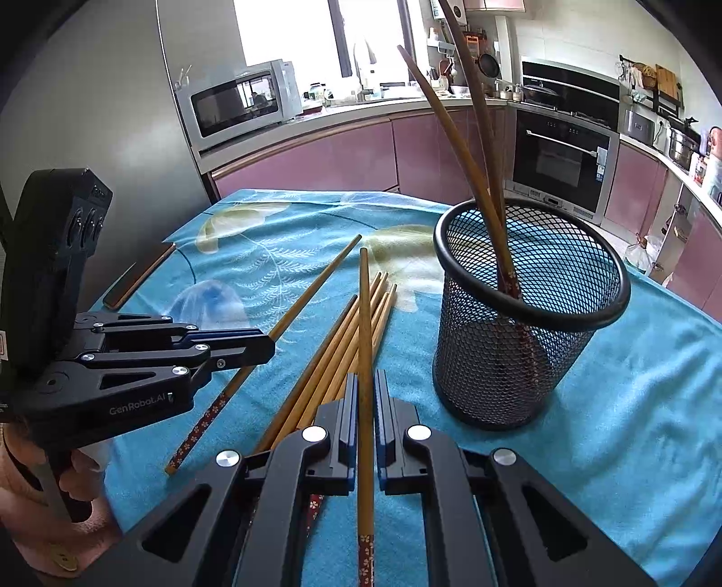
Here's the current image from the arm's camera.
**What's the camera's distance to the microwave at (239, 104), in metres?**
The microwave at (239, 104) has a depth from the camera of 0.665 metres.

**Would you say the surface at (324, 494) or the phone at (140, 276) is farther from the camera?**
Of the pair the surface at (324, 494) and the phone at (140, 276), the one farther out is the phone at (140, 276).

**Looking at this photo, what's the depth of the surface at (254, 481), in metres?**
The distance between the lens and the surface at (254, 481) is 0.065 metres.

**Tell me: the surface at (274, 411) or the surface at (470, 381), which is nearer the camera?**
When the surface at (274, 411) and the surface at (470, 381) are compared by distance to the camera, the closer is the surface at (470, 381).

